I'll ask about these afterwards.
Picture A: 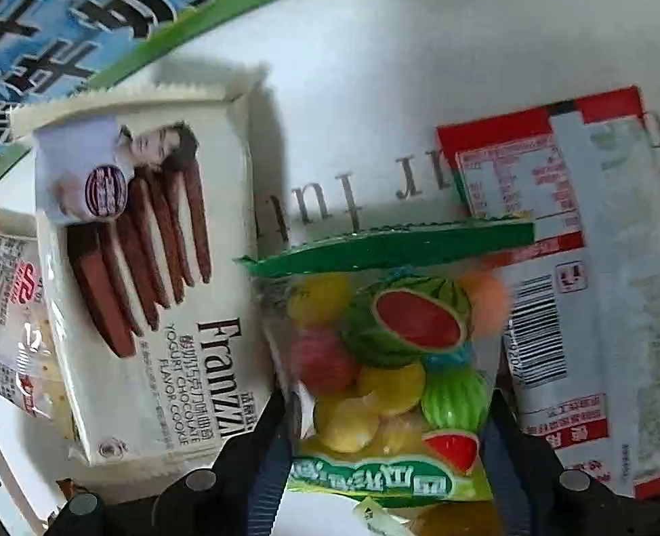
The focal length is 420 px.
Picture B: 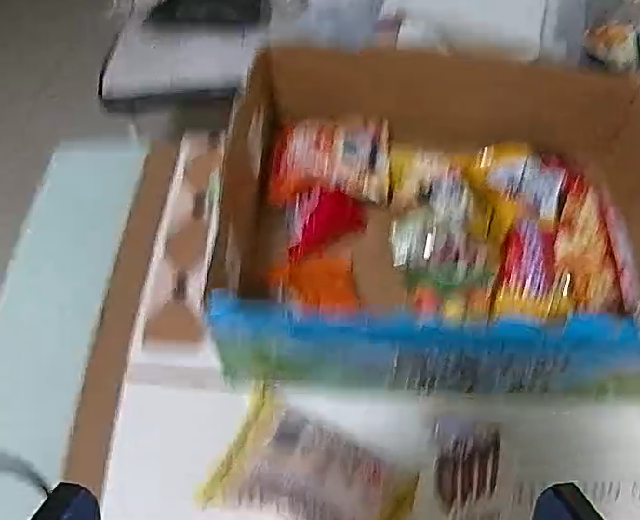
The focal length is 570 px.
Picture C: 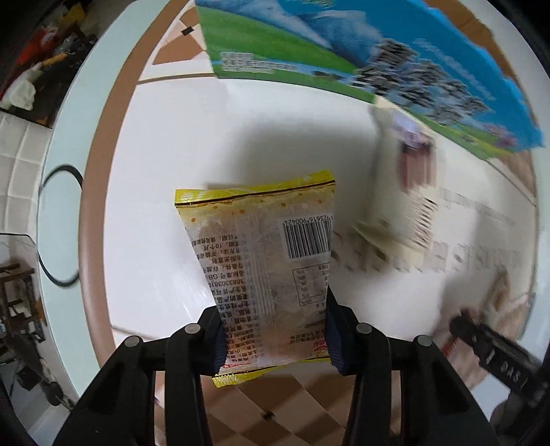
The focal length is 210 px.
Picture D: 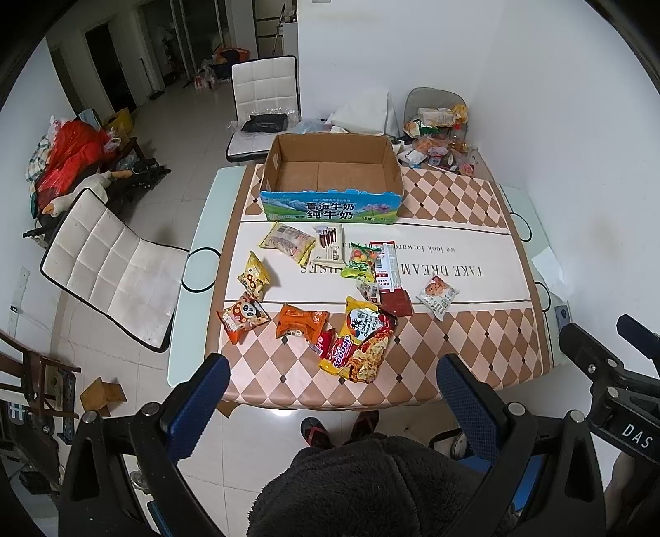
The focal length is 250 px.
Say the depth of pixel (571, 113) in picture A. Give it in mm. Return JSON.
{"estimate_mm": 115}
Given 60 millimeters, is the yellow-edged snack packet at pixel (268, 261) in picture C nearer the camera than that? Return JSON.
{"estimate": false}
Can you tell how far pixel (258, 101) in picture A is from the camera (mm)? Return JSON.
{"estimate_mm": 145}
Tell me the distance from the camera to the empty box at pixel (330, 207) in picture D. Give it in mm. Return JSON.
{"estimate_mm": 577}
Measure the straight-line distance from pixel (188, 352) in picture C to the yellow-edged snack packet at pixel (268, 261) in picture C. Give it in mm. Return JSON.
{"estimate_mm": 53}
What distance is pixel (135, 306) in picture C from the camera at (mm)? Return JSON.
{"estimate_mm": 162}
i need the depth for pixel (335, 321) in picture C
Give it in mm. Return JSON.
{"estimate_mm": 88}
